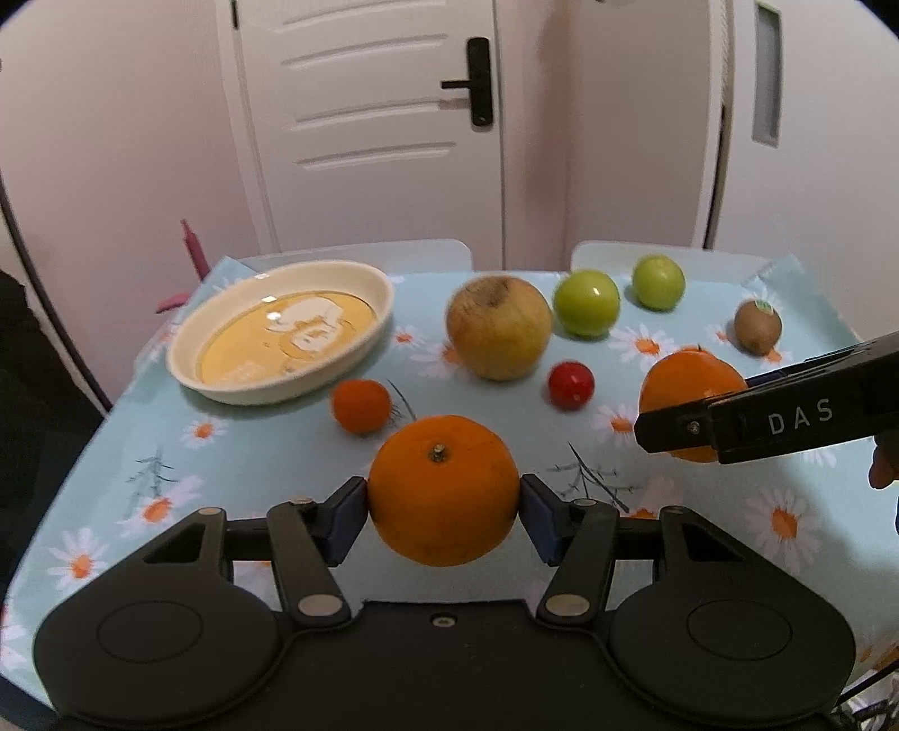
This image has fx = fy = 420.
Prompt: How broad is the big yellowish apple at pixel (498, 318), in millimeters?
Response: 69 mm

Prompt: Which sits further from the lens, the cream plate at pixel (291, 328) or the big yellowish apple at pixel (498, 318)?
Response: the cream plate

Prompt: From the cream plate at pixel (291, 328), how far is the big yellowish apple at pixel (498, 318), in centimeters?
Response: 19.8 cm

